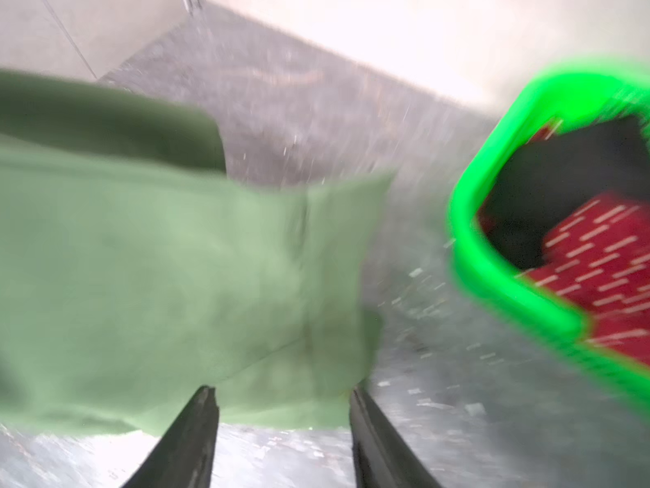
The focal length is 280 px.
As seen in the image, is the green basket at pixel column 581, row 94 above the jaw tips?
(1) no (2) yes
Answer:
2
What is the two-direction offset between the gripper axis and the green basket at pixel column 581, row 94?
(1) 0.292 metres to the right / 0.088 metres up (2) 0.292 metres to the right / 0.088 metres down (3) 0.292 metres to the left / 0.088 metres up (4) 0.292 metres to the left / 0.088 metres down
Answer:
1
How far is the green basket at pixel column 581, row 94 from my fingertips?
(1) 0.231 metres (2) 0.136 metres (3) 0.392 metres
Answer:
3
